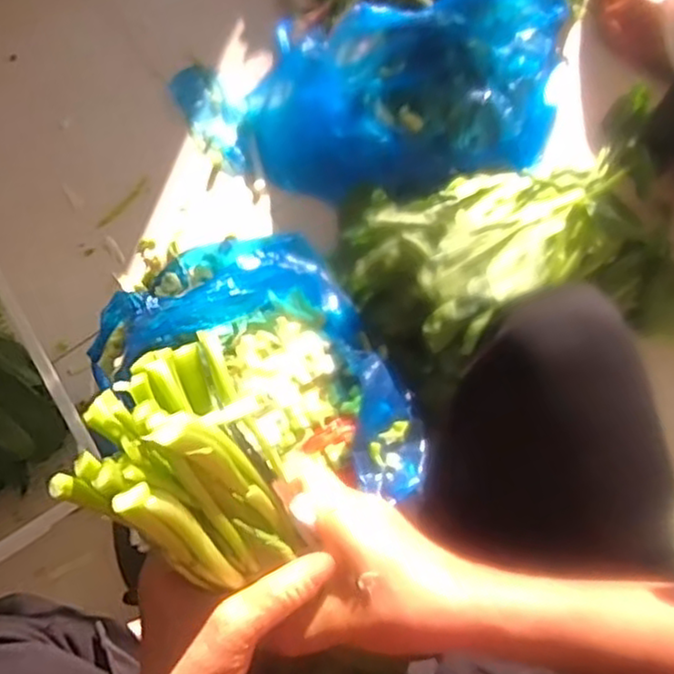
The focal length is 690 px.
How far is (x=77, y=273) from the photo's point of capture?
3.098 feet

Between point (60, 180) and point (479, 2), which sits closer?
point (479, 2)

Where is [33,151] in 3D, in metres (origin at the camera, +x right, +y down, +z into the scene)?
(-0.433, -0.265, 0.993)

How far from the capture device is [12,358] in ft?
2.817

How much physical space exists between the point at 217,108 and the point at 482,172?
0.398m

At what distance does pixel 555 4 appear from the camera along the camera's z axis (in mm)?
923

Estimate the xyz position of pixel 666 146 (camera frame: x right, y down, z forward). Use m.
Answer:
(0.422, -0.244, 0.864)

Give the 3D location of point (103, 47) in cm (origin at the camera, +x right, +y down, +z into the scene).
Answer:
(-35.4, -43.8, 104.5)

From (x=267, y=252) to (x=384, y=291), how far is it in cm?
17.7

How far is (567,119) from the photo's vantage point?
3.245 feet

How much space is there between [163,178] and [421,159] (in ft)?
1.199

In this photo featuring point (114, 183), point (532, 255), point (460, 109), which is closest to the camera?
point (532, 255)

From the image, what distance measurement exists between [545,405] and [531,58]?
61.2 cm

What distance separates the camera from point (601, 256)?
84.4 centimetres

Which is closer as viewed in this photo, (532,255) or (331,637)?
(331,637)

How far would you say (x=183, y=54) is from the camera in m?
1.032

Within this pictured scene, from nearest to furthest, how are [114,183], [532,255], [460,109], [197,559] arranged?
[197,559] < [532,255] < [460,109] < [114,183]

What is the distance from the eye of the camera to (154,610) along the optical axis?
0.362 meters

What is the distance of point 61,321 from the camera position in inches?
36.33

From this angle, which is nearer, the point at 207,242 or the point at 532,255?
the point at 532,255

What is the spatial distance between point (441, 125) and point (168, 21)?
47.1 centimetres

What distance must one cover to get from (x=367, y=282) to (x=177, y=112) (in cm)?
40.9

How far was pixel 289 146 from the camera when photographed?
0.955 m
